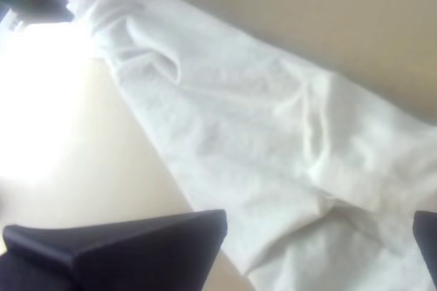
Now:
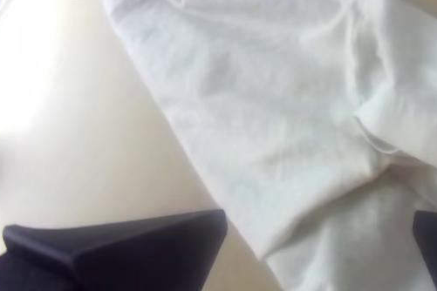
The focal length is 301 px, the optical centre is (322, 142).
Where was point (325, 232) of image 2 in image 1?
[288, 254]
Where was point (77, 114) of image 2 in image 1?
[90, 162]
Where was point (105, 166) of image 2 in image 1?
[118, 207]
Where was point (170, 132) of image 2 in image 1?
[172, 182]
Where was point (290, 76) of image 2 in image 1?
[262, 142]
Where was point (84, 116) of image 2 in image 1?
[96, 164]
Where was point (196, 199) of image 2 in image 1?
hidden
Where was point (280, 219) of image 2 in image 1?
[257, 245]
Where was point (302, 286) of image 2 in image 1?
out of view
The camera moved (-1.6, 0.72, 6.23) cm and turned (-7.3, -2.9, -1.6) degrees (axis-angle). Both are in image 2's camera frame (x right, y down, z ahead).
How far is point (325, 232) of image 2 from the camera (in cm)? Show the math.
Match in image 1: (288, 254)
Lens distortion: too large to triangulate
Depth ≈ 14.0 cm
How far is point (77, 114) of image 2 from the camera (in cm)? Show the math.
Match in image 1: (90, 162)
Lens distortion: too large to triangulate
Depth ≈ 20.6 cm
